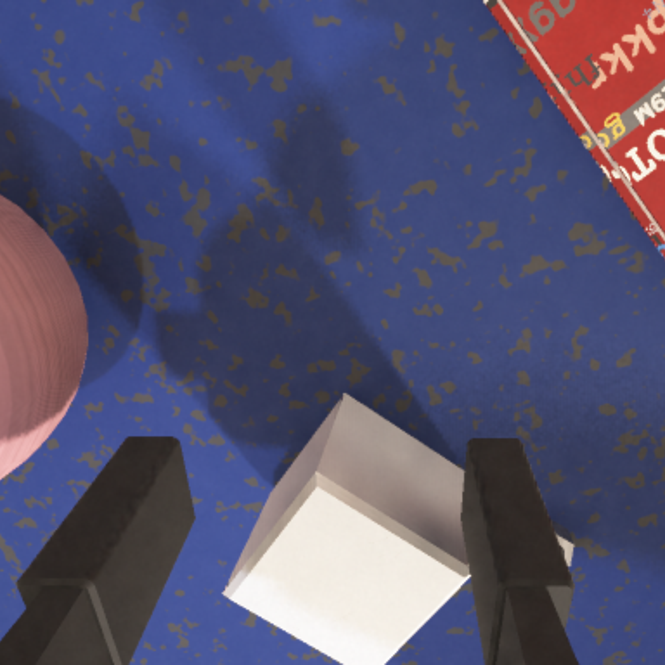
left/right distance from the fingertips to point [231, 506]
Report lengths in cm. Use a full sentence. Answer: The lateral shift required before the jaws line up with point [231, 506] is 2.6 cm to the left.
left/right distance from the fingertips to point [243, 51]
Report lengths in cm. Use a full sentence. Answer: The lateral shift required before the jaws line up with point [243, 51] is 1.5 cm to the left.
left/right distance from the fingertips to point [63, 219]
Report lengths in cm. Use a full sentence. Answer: The lateral shift required before the jaws line up with point [63, 219] is 5.3 cm to the left.
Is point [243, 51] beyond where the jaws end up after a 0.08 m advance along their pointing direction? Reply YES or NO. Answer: NO
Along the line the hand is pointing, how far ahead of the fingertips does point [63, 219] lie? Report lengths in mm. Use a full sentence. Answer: Moving straight along its axis, the tool tip reaches the level of point [63, 219] after 34 mm.
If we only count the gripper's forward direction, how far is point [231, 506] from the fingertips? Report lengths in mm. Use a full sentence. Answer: Measured along the approach axis, the fingertips are short of point [231, 506] by 25 mm.
